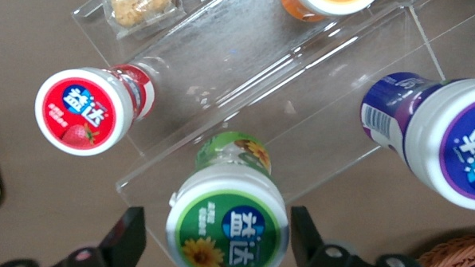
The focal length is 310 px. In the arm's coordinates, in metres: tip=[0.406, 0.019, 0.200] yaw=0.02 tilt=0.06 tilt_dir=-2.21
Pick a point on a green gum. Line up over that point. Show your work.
Green gum: pixel (229, 233)
Going straight down, the gripper lands at: (220, 214)
Error right in the picture ≈ 0.007 m
Error up in the picture ≈ 0.004 m
Picture right, in the arm's axes = (cos(yaw), sin(yaw)) = (cos(0.02), sin(0.02)) = (1.000, 0.020)
Picture up, in the arm's axes = (-sin(yaw), cos(yaw)) = (-0.020, 1.000)
Move = error right × picture right + error up × picture up = 0.007 × (1.000, 0.020) + 0.004 × (-0.020, 1.000) = (0.007, 0.004) m
Goal = tip + move = (0.406, 0.019) + (0.007, 0.004) = (0.413, 0.023) m
Distance to move = √(0.007² + 0.004²) = 0.008 m
Lined up before moving (within 0.02 m)? 0.008 < 0.02, so yes
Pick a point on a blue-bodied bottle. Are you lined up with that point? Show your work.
Blue-bodied bottle: pixel (440, 136)
Going straight down, the gripper lands at: (220, 214)
Error right in the picture ≈ 0.094 m
Error up in the picture ≈ 0.045 m
Picture right, in the arm's axes = (cos(yaw), sin(yaw)) = (cos(0.02), sin(0.02)) = (1.000, 0.020)
Picture up, in the arm's axes = (-sin(yaw), cos(yaw)) = (-0.020, 1.000)
Move = error right × picture right + error up × picture up = 0.094 × (1.000, 0.020) + 0.045 × (-0.020, 1.000) = (0.093, 0.047) m
Goal = tip + move = (0.406, 0.019) + (0.093, 0.047) = (0.499, 0.066) m
Distance to move = √(0.093² + 0.047²) = 0.104 m
Lined up (within 0.02 m)? 0.104 ≥ 0.02, so no
